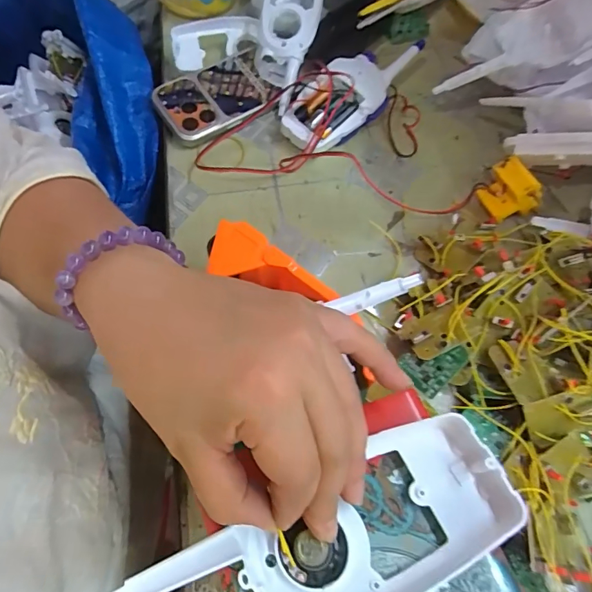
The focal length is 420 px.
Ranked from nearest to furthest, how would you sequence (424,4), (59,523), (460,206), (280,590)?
(280,590), (59,523), (460,206), (424,4)

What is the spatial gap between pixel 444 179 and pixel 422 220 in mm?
56

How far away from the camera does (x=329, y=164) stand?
0.40 m

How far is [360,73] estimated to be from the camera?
1.337ft

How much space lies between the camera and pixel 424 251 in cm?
35.8

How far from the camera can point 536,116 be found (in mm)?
386

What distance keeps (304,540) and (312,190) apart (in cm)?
29.8

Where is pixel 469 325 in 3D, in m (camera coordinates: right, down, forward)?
(0.115, 0.021, 0.306)

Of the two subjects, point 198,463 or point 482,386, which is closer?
point 198,463

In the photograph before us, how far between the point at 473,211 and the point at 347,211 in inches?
4.04

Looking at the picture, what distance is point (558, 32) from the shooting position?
0.38 m

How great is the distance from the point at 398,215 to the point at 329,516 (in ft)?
0.91

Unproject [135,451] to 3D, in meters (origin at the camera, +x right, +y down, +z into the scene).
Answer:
(-0.146, 0.139, 0.356)

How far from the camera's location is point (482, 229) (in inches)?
14.68

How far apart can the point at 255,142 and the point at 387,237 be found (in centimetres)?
16.5

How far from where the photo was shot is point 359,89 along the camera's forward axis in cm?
40.6

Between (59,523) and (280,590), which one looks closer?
(280,590)

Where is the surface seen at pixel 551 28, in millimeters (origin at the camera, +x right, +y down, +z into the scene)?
(204, -219, 380)

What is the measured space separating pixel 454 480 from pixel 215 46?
1.600ft

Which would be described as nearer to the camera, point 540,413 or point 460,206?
point 540,413

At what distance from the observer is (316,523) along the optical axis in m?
0.17

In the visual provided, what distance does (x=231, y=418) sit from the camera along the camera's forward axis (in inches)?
5.28

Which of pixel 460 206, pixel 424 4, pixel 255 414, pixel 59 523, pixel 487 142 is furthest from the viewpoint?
pixel 424 4
